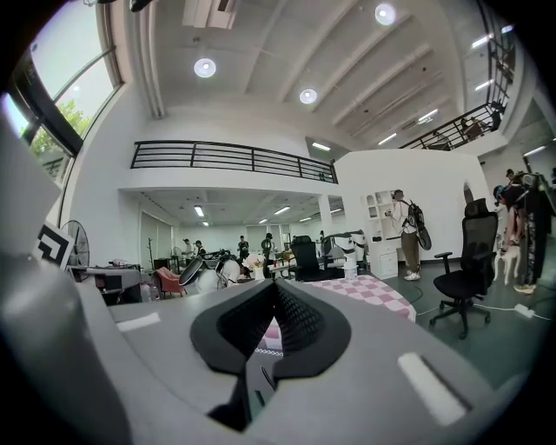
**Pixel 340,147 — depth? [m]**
4.827m

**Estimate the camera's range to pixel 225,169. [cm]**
282.4cm

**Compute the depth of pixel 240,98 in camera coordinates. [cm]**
335.0cm

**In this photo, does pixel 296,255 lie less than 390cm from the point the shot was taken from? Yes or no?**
yes

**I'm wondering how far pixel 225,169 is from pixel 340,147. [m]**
4.742m

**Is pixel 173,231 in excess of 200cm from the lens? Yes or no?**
yes

